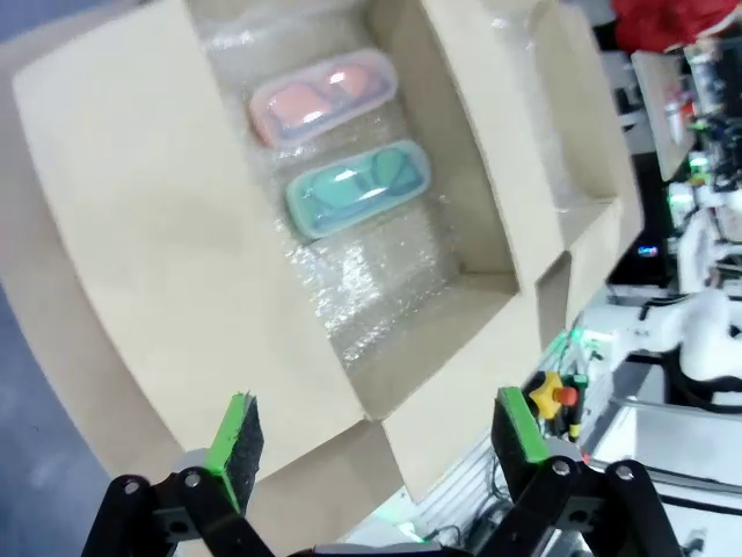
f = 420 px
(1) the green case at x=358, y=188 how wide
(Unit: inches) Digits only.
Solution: 2.4
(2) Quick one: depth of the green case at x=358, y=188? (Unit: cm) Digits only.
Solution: 38.7
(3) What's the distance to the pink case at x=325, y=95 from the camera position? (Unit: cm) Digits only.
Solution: 38.3
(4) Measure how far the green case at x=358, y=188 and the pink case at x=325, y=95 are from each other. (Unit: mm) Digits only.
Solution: 101
